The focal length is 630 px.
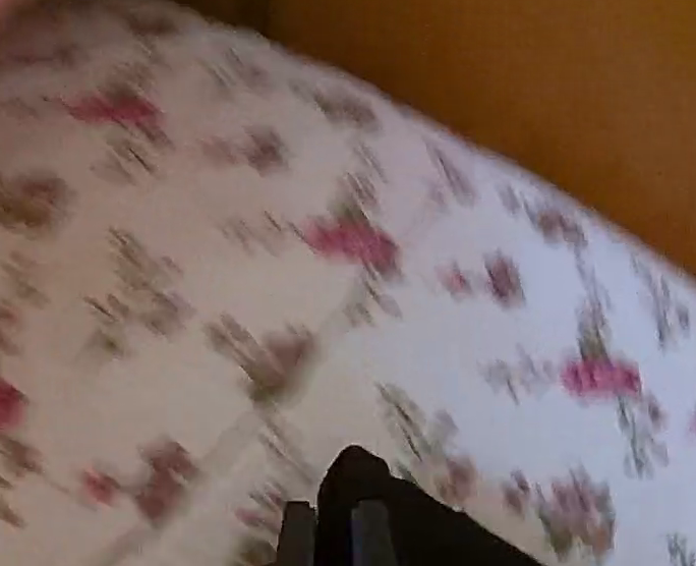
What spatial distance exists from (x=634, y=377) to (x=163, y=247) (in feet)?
0.485

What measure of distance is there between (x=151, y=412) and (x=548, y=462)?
10.3 cm

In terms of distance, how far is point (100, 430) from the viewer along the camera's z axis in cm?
13.0

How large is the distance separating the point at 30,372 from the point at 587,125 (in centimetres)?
21.3

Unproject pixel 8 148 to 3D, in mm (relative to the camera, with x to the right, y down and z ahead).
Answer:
(-104, -44, 171)

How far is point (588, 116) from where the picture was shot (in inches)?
9.00

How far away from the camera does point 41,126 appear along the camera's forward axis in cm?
17.9

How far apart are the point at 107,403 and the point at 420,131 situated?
0.486 feet

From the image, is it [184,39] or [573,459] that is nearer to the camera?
[573,459]

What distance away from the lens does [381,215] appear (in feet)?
0.631

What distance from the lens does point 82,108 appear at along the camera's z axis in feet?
0.620

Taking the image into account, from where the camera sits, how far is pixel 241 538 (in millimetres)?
125

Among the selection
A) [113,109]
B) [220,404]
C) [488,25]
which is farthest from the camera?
[488,25]

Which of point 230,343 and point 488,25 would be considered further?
point 488,25

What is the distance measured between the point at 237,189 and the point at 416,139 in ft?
0.238

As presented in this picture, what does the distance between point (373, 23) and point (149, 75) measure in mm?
94

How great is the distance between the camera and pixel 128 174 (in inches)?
6.93

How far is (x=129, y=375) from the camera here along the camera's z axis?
140mm

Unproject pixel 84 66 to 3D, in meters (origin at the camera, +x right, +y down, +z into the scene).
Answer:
(-0.093, -0.080, 0.202)

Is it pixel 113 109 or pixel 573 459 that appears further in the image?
pixel 113 109

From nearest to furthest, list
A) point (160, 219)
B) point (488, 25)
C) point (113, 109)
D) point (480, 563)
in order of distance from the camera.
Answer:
point (480, 563), point (160, 219), point (113, 109), point (488, 25)

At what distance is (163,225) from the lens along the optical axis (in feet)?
0.553

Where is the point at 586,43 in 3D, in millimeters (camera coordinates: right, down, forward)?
(88, -90, 209)
